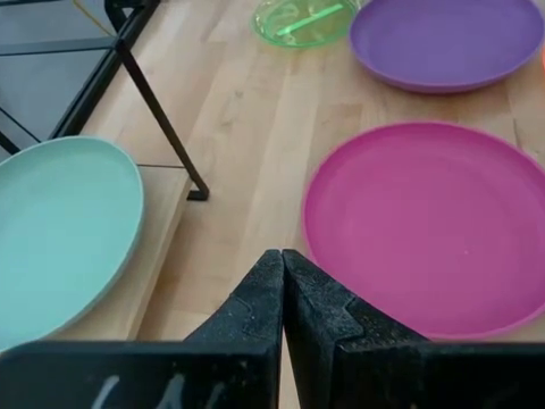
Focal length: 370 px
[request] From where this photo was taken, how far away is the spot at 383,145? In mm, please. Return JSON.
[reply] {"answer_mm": 351}
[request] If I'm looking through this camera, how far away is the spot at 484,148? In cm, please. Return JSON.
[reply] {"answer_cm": 32.8}
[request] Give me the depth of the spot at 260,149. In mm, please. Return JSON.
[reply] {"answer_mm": 393}
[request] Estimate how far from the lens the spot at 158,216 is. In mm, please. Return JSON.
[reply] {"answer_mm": 305}
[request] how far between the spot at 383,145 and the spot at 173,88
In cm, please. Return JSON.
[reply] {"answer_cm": 28.4}
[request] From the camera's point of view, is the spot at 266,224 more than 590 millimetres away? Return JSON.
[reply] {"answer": false}
